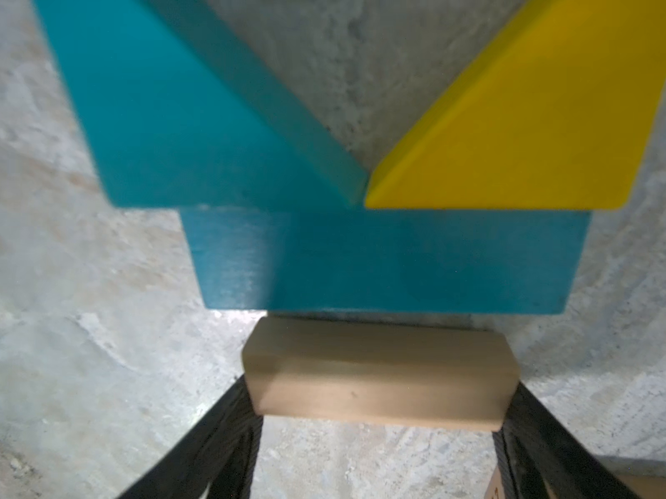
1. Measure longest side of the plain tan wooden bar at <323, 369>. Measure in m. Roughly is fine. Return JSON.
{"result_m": 0.07}
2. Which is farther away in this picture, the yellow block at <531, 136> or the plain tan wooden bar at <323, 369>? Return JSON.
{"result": "plain tan wooden bar"}
